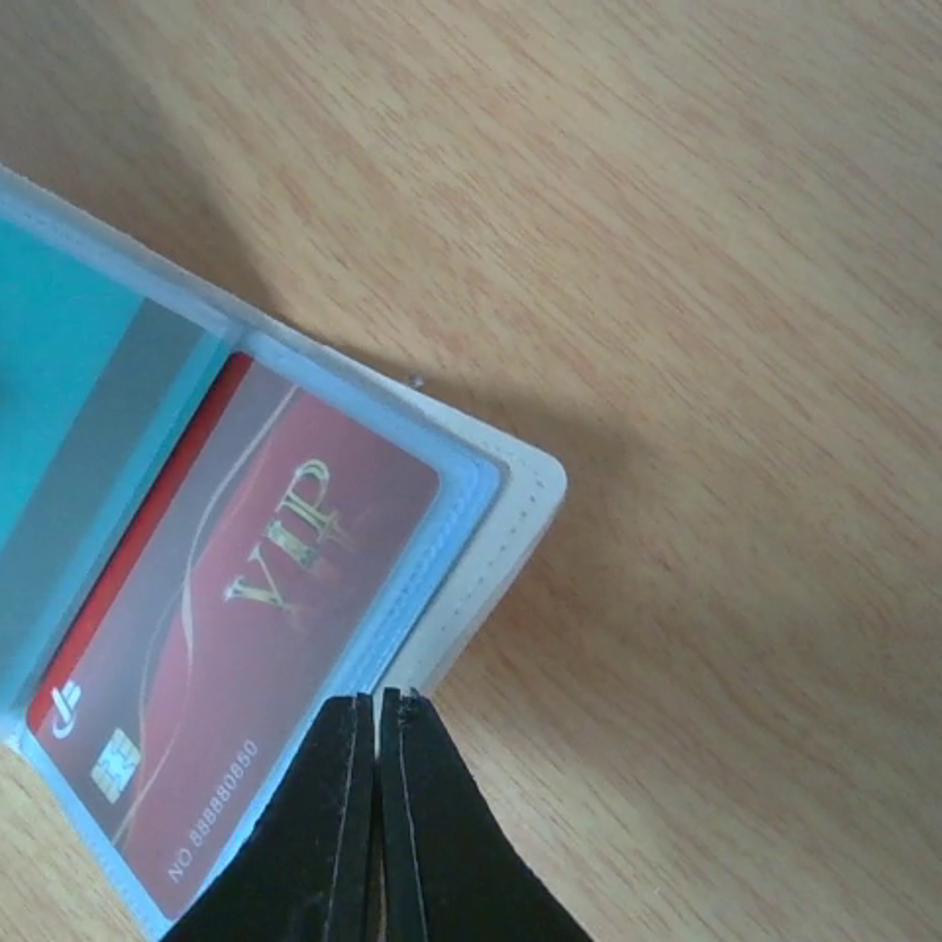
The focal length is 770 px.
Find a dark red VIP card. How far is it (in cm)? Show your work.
Location: (279, 519)
Edge pixels: (101, 824), (341, 412)
Apparent size = √((341 − 101)² + (824 − 412)²) = 477 px
Physical size ≈ 8.4 cm
Depth = focal length × physical size ÷ apparent size = 770 × 8.4 ÷ 477 = 13.6 cm
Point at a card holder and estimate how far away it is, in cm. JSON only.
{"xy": [191, 528], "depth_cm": 14.0}
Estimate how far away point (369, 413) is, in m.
0.127
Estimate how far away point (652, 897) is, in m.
0.137
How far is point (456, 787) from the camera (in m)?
0.068
